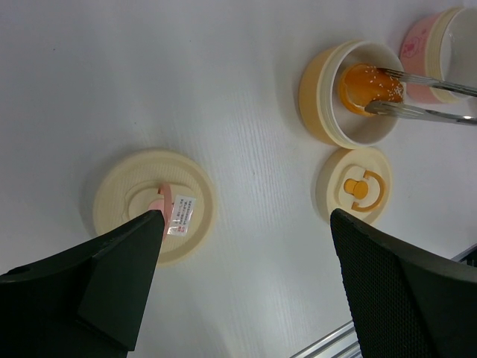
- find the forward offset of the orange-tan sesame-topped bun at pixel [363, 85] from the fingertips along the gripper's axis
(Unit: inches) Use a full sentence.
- Measured along the approach axis, the fingertips are short of the orange-tan sesame-topped bun at pixel [363, 85] by 7.2in.
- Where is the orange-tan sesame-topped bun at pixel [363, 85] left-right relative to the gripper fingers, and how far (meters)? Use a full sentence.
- The side-to-side move that centers the gripper on the orange-tan sesame-topped bun at pixel [363, 85] is 0.121m to the right.
